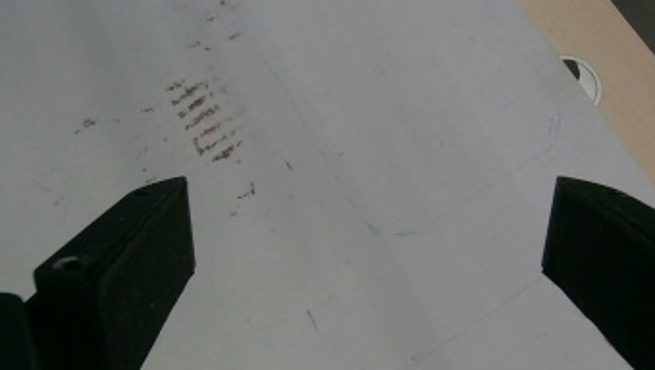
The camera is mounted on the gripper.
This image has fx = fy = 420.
1. I need the depth offset of point 615,126 relative to point 22,189, please.
4.6 centimeters
2. What's the distance to point 374,170 from the camera position?
30.6 centimeters
3. Depth estimate for point 538,311, please.
29.1 centimeters
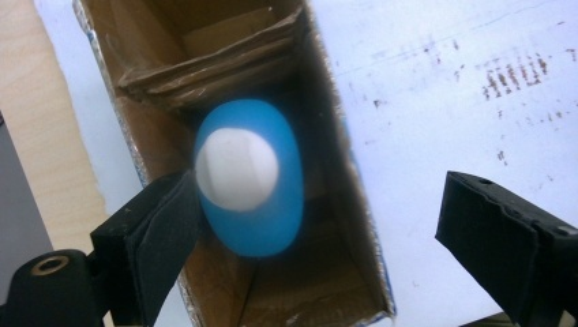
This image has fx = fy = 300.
4. I need the depth offset of point 67,94 relative to point 359,198, please.
17.8 centimeters
5. What's the distance to point 100,41 from the camera position?
14.4 centimeters
6. Depth estimate for point 479,162, please.
31.2 centimeters
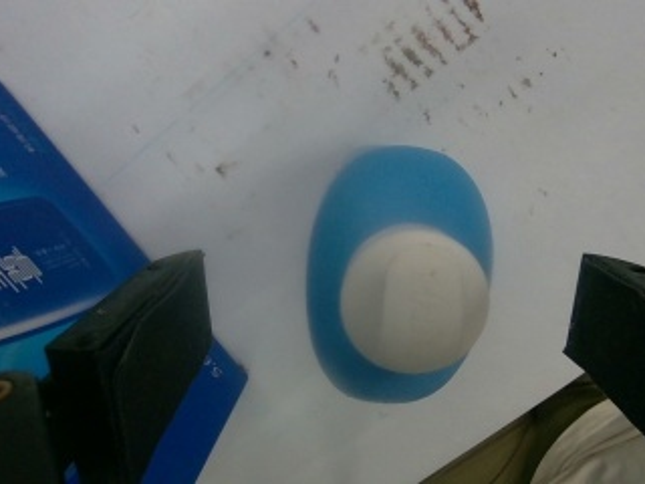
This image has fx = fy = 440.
7. I need the depth offset of point 11,230 relative to point 442,224, please.
10.4 centimeters
8. What's the distance to point 236,182 from the camera position?
28.0 centimeters
9. Depth estimate for point 492,440, please.
44.1 centimeters
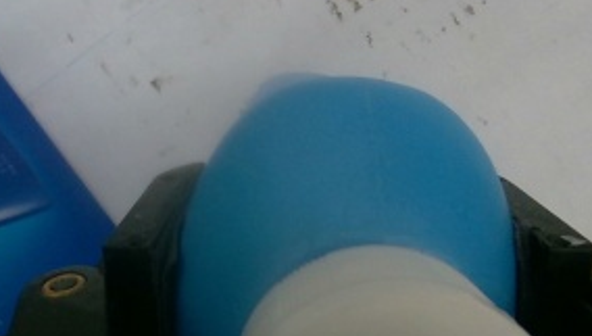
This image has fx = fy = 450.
10. What's the distance to point 124,11 from the camera position?
26.7 centimeters
11. Depth estimate for point 580,178, please.
29.8 centimeters
